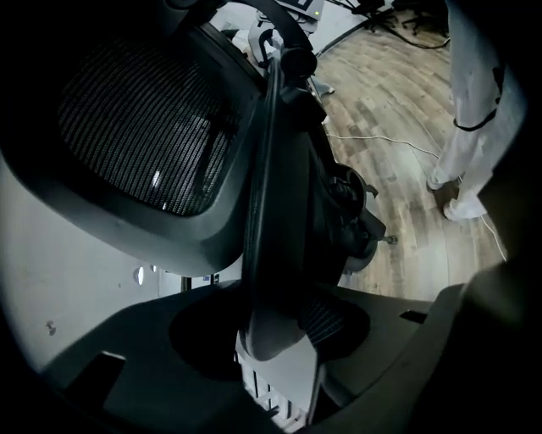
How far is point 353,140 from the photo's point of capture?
3.171 ft

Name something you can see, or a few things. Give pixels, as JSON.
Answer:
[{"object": "curved armrest", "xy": [262, 212]}]

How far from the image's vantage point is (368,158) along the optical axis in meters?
0.85

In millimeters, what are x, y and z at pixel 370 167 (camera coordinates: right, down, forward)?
(803, -402, 841)

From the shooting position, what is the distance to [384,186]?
750 mm

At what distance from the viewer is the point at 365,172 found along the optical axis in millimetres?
874

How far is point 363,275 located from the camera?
2.541 feet

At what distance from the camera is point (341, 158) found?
105.4 cm

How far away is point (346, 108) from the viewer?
3.377 ft

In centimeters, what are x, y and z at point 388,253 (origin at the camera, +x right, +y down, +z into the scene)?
(79.9, 25.2, 67.2)

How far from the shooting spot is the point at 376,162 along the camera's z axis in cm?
80.4
